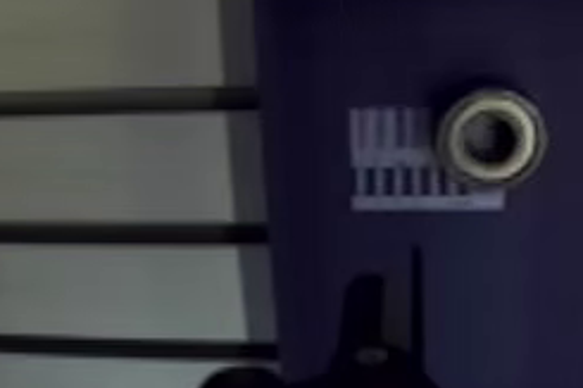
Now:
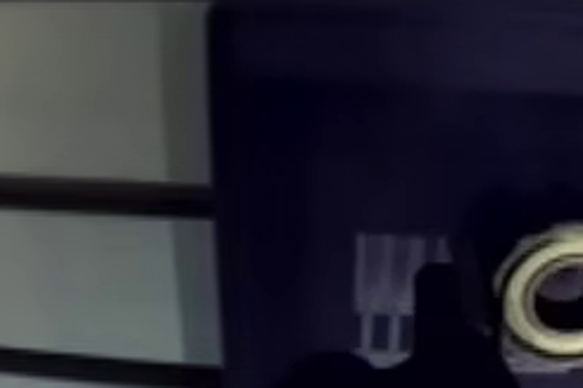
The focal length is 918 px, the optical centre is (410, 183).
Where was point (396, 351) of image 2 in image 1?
[381, 195]
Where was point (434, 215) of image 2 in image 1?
[400, 93]
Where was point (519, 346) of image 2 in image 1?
[460, 174]
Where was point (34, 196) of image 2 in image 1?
[130, 105]
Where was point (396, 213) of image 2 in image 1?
[376, 92]
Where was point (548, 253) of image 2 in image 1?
[472, 110]
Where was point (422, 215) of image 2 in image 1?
[393, 93]
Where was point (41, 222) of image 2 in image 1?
[136, 122]
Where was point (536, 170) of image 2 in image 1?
[465, 58]
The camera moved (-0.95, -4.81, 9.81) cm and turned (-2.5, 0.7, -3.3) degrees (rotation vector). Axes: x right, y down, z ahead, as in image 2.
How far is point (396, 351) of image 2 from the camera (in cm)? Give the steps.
In image 1: (381, 195)
Lens distortion: small
Corrected for the turn = (381, 195) rotated by (2.5, -0.7, 3.3) degrees = (370, 153)
Shift in y = 153 - 351 = -198 px
Pixels from centre = 153 - 183 = -30 px
Depth = (focal length · move down - pixels from centre · move ahead) / shift = (918 · (-4.81) - (-30) · 9.81) / (-198) = (-4415.58 - (-294.3)) / (-198) = -4121.28 / (-198) = 20.8 cm
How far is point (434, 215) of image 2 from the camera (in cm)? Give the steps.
In image 1: (400, 93)
Lens distortion: small
Corrected for the turn = (400, 93) rotated by (2.5, -0.7, 3.3) degrees = (395, 52)
Shift in y = 52 - 215 = -163 px
Pixels from centre = 52 - 183 = -131 px
Depth = (focal length · move down - pixels from centre · move ahead) / shift = (918 · (-4.81) - (-131) · 9.81) / (-163) = (-4415.58 - (-1285.11)) / (-163) = -3130.47 / (-163) = 19.2 cm
